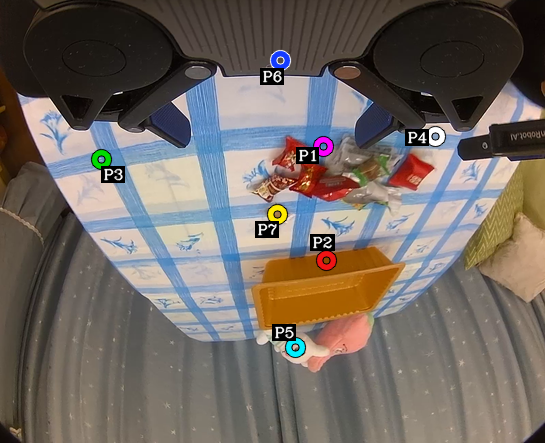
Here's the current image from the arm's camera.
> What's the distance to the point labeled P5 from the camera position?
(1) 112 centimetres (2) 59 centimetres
2
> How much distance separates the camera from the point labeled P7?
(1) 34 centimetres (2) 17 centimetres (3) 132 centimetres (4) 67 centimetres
1
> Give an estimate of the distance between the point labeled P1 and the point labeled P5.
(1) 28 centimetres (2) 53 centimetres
2
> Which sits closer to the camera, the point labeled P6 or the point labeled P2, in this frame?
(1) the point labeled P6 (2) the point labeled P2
1
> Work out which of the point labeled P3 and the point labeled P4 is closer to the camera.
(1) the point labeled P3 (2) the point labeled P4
1
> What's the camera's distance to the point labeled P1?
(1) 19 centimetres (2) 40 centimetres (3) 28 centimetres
3
